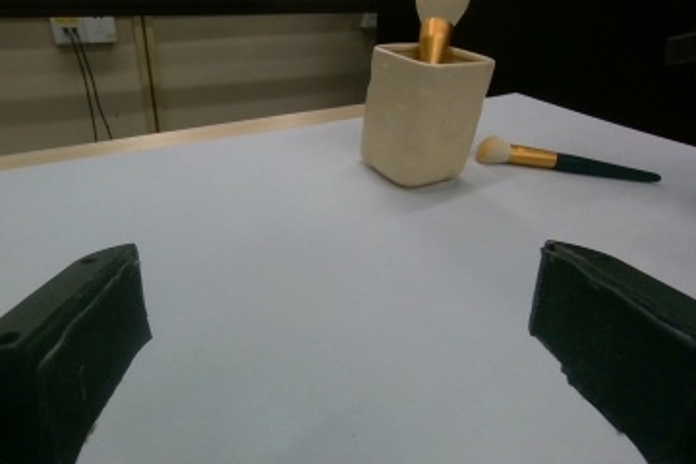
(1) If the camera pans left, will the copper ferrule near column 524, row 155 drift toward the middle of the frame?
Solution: no
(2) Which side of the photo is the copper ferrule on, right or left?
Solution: right
